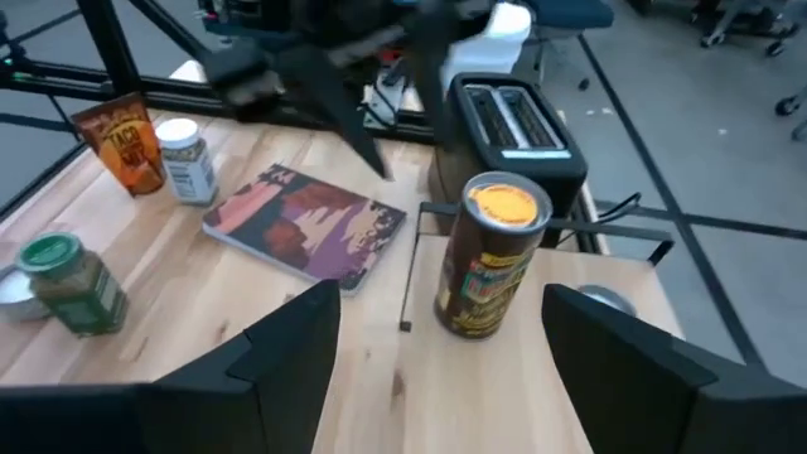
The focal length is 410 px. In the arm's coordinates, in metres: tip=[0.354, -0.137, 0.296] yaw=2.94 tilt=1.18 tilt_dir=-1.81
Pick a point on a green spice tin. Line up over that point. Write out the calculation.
Green spice tin: pixel (73, 284)
Going straight down, the gripper lands: below the image
Error right in the image ~ -0.277 m
Error up in the image ~ 0.155 m
Image right, in the arm's axes = (cos(yaw), sin(yaw)) = (cos(2.94), sin(2.94)) = (-0.980, 0.200)
Image up, in the arm's axes = (-sin(yaw), cos(yaw)) = (-0.200, -0.980)
Move = error right * image right + error up * image up = -0.277 * (-0.980, 0.200) + 0.155 * (-0.200, -0.980) = (0.240, -0.207) m
Goal = tip + move = (0.354, -0.137) + (0.240, -0.207) = (0.594, -0.344) m
Length of the move = sqrt(0.240**2 + (-0.207)**2) = 0.317 m
Lined up to begin with (within 0.02 m)? 0.317 >= 0.02, so no
